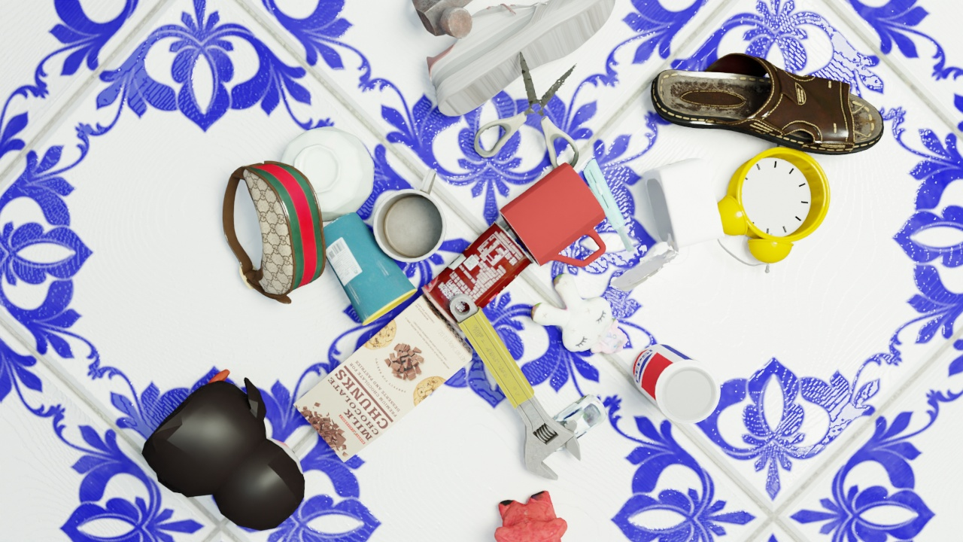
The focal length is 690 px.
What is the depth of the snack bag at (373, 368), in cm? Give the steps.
Opposite edges: (322, 437), (456, 326)
True span ≈ 21.2 cm
Span in the image = sqrt((456 - 322)^2 + (437 - 326)^2) = 174 px
Distance from the camera = focal length * true span / span in the image = 690 * 21.2 / 174 = 84.1 cm
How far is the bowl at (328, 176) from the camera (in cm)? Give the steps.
Opposite edges: (304, 132), (359, 208)
True span ≈ 11.3 cm
Span in the image = sqrt((359 - 304)^2 + (208 - 132)^2) = 94 px
Distance from the camera = focal length * true span / span in the image = 690 * 11.3 / 94 = 82.9 cm
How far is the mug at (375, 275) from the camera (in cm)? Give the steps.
Opposite edges: (333, 220), (389, 311)
True span ≈ 12.9 cm
Span in the image = sqrt((389 - 333)^2 + (311 - 220)^2) = 107 px
Distance from the camera = focal length * true span / span in the image = 690 * 12.9 / 107 = 83.2 cm
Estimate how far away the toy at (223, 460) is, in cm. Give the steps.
Opposite edges: (179, 405), (290, 516)
True span ≈ 18.4 cm
Span in the image = sqrt((290 - 179)^2 + (516 - 405)^2) = 157 px
Distance from the camera = focal length * true span / span in the image = 690 * 18.4 / 157 = 80.9 cm
